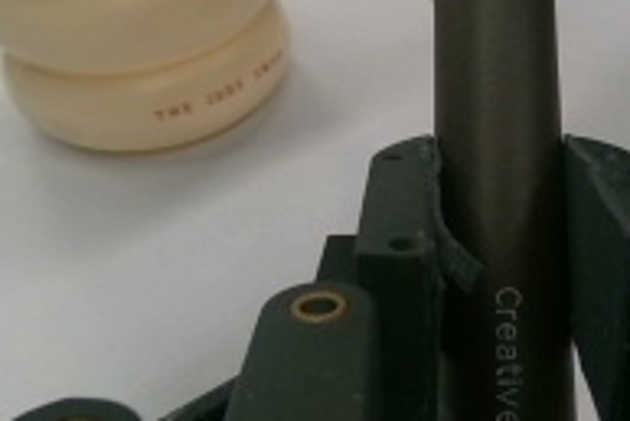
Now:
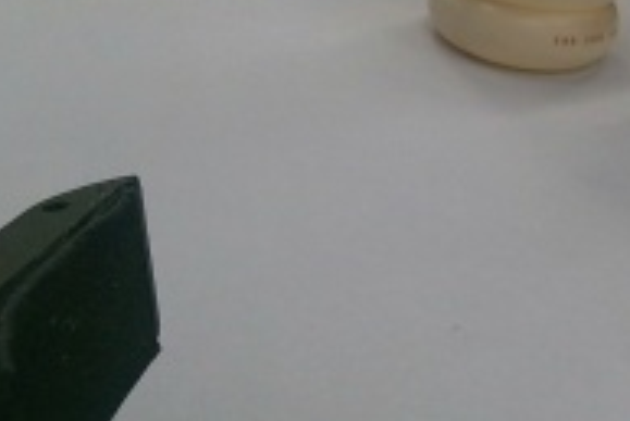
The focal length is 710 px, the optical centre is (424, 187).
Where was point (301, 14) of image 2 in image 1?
out of view
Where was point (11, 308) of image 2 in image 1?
on the gripper
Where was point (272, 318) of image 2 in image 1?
out of view
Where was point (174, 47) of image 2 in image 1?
out of view
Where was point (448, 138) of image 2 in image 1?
out of view
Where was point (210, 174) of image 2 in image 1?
out of view
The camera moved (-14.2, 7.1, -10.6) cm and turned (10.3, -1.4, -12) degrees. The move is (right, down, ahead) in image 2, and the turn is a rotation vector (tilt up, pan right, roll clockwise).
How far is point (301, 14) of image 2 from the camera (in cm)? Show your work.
Match in image 1: out of view, so can't triangulate
Depth by eye ~ 38.5 cm
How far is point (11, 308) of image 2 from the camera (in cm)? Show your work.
Match in image 1: it moves with the camera, so can't triangulate
Depth by eye ~ 6.1 cm
